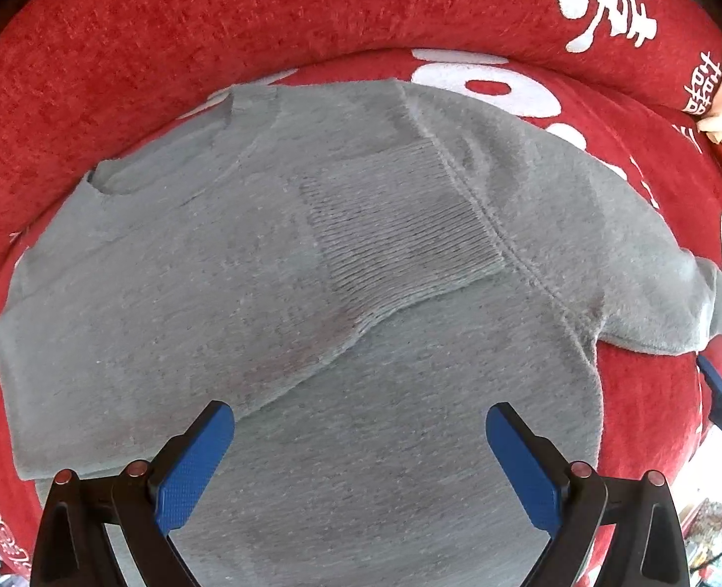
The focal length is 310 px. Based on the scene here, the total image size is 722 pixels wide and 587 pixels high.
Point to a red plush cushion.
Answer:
(108, 77)

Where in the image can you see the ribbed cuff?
(397,235)

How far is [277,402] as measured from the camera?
20.3 cm

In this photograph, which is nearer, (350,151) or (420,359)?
(420,359)

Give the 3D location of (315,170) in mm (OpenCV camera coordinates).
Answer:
(-45, -124, 288)

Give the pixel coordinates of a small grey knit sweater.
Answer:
(238, 285)

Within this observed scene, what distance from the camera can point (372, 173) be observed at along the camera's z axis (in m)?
0.279

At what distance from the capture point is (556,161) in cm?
28.5

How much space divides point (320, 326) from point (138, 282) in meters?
0.209

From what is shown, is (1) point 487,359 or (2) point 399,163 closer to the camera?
(1) point 487,359

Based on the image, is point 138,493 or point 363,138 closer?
point 138,493

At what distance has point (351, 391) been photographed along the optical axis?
20.1 centimetres

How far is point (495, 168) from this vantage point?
278 millimetres

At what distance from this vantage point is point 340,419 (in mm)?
196

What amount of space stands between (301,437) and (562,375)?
0.671 feet

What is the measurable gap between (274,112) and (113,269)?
273 millimetres

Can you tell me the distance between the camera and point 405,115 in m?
0.312

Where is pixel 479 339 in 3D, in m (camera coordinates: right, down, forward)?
(0.085, 0.032, 0.208)

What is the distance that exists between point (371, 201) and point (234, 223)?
0.432 feet

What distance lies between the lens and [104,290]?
0.848ft
